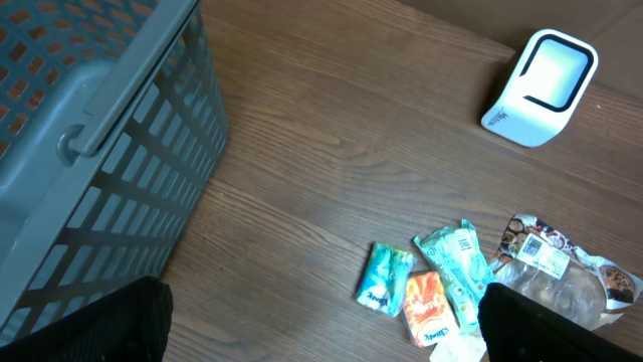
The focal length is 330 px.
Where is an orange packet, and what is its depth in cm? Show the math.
Position in the image: (432, 325)
Endpoints: (405, 316), (447, 301)
Span in pixels = √((447 − 405)² + (316 − 301)²) = 45 px
Real span ≈ 5.3 cm
Depth = focal length × real span ÷ span in pixels = 330 × 5.3 ÷ 45 = 38.9 cm
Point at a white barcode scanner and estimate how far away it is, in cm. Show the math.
Position in the image: (527, 117)
Endpoints: (513, 71), (574, 108)
Span in pixels = √((574 − 513)² + (108 − 71)²) = 71 px
Real span ≈ 8.8 cm
Depth = focal length × real span ÷ span in pixels = 330 × 8.8 ÷ 71 = 40.9 cm
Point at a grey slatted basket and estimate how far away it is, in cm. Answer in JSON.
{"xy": [115, 125], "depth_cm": 16.2}
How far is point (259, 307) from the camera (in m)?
0.398
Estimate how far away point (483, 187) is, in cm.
44.8
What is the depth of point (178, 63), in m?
0.222
